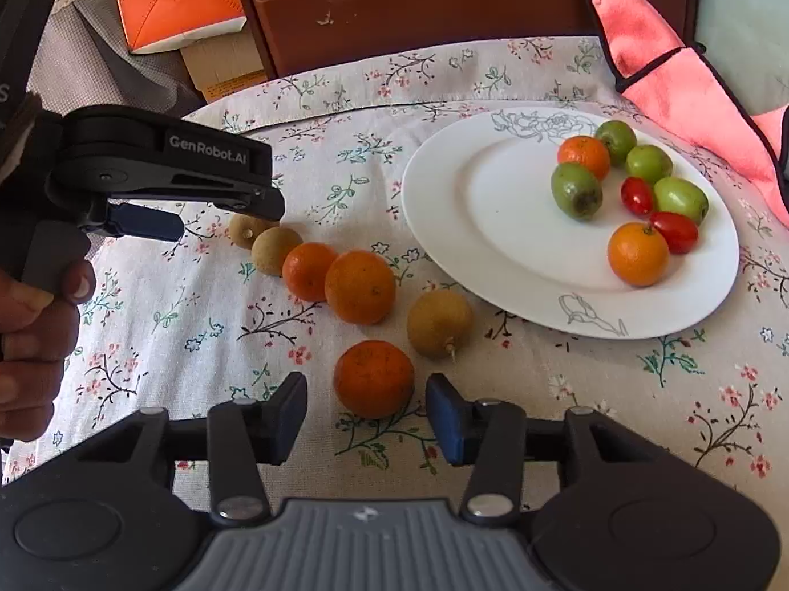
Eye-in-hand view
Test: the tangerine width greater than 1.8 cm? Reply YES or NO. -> YES
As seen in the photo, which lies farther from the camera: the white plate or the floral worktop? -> the white plate
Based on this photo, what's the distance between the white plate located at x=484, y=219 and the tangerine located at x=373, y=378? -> 11.8 cm
